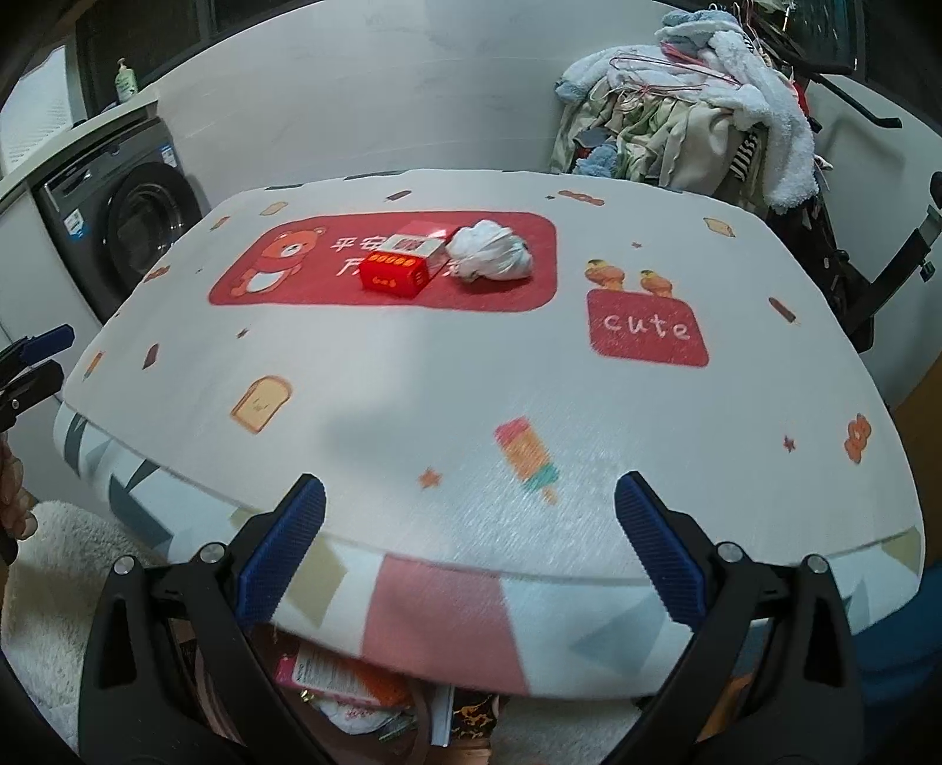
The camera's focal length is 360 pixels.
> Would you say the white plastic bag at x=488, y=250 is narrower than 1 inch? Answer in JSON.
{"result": false}
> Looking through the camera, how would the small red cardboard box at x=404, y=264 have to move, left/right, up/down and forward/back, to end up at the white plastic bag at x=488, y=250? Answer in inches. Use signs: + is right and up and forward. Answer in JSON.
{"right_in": 2.6, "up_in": 0.2, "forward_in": -0.6}
